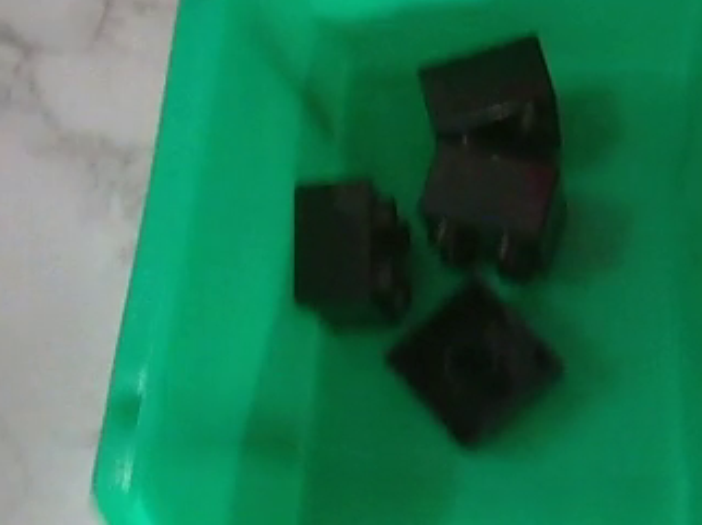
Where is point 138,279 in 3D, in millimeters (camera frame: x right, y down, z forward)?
(-40, 4, 172)

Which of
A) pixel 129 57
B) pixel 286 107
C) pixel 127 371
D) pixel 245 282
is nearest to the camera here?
pixel 127 371

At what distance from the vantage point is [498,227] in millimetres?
199

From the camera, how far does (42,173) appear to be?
0.927 ft

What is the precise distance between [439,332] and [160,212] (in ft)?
0.231

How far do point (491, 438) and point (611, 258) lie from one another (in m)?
0.057

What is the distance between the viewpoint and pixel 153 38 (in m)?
0.287

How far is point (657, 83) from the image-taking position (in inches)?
9.10

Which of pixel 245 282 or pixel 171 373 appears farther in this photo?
pixel 245 282

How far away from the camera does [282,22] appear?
0.211m

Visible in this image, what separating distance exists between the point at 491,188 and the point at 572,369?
2.07 inches

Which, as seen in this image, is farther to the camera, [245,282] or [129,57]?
[129,57]

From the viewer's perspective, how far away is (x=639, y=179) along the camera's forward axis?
0.226 metres

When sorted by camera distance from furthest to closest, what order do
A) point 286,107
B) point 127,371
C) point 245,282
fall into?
point 286,107 → point 245,282 → point 127,371

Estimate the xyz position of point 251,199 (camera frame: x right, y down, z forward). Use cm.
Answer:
(-2.1, -1.4, 19.8)

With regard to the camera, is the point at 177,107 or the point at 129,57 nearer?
the point at 177,107

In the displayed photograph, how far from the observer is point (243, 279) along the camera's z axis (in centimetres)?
19.4

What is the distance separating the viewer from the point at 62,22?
29.8 cm

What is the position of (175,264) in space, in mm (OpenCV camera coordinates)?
(-33, 1, 171)

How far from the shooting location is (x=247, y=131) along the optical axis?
0.640ft

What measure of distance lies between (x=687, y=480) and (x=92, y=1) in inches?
9.29

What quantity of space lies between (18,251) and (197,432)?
12.7 cm

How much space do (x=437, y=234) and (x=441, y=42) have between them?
0.062m
